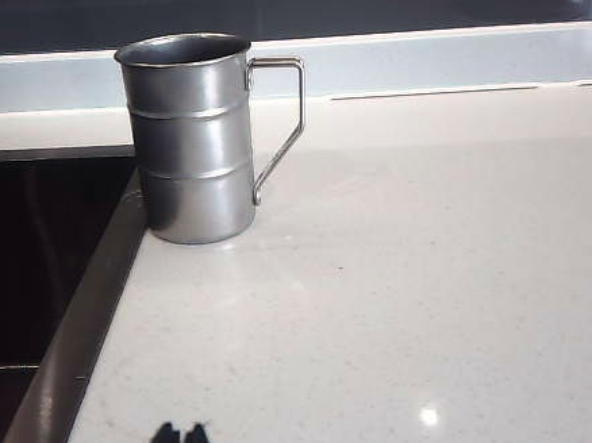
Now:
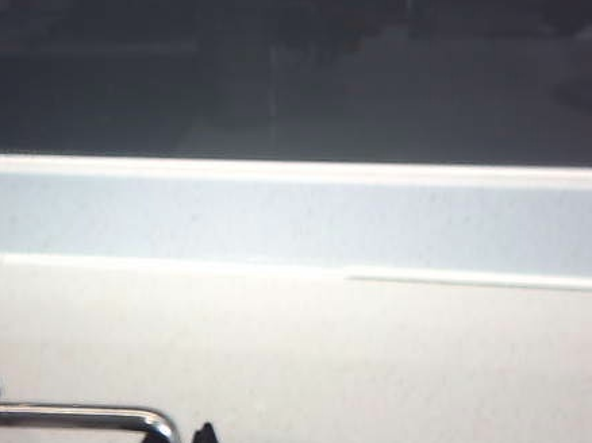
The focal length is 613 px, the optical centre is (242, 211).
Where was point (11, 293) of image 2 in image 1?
hidden
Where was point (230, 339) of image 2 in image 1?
[276, 124]
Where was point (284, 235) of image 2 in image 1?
[295, 79]
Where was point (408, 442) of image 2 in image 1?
[367, 142]
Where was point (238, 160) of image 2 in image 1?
[265, 40]
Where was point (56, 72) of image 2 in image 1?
out of view
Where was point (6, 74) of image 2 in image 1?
out of view
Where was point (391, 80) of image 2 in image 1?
out of view
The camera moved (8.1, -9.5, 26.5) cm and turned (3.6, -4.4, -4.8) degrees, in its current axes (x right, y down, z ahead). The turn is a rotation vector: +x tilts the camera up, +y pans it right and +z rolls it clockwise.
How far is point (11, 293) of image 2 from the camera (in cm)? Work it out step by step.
Same point in image 1: hidden, so can't triangulate
Depth by eye ≈ 31.3 cm
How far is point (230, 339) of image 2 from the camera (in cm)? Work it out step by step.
Same point in image 1: (276, 124)
Lens distortion: small
Corrected for the turn = (276, 124) rotated by (-3.6, 4.4, 4.8) degrees = (329, 168)
Shift in y = 168 − 339 = -171 px
Pixels from centre = 168 − 211 = -43 px
Depth = (focal length × move down − pixels from centre × move ahead) / shift = (613 × (-9.5) − (-43) × 26.5) / (-171) = (-5823.5 − (-1139.5)) / (-171) = -4684 / (-171) = 27.4 cm
